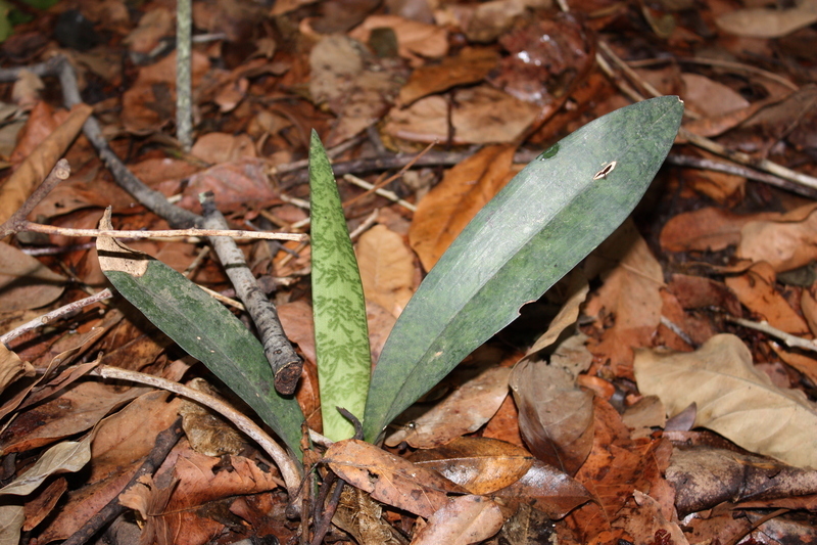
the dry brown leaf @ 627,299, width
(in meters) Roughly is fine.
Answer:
approx. 0.04 meters
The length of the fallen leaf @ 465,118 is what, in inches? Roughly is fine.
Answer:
approx. 4 inches
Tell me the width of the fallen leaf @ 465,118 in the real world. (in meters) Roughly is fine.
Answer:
approx. 0.04 meters
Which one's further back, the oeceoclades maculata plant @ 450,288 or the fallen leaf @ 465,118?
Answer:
the fallen leaf
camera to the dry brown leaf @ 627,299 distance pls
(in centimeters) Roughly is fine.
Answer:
approx. 41 centimeters
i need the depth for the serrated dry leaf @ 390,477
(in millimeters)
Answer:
approx. 300 millimeters
